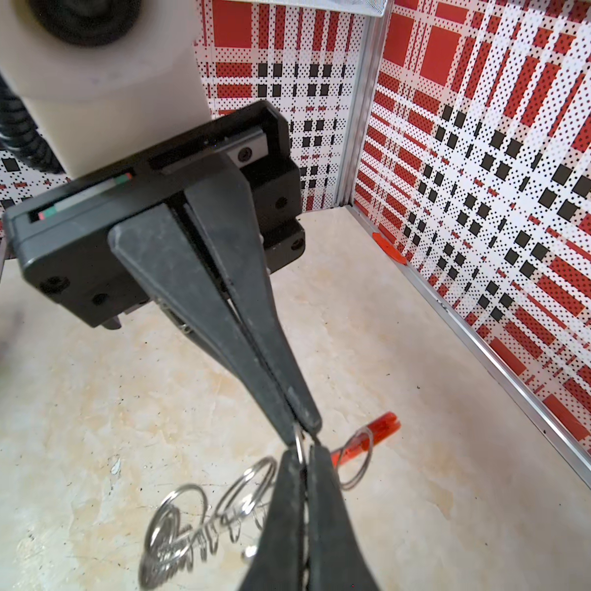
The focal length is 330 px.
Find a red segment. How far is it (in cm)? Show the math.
Position in the image: (231, 31)
Edges: (213, 23), (251, 24)
Size in pixels = sqrt((251 - 213)**2 + (24 - 23)**2) = 38 px
Real size ~ 6.4 cm
Depth = focal length * real size / size in pixels = 330 * 6.4 / 38 = 55.6 cm
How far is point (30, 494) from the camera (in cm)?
36.1
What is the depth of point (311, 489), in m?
0.08
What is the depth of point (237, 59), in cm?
60.6
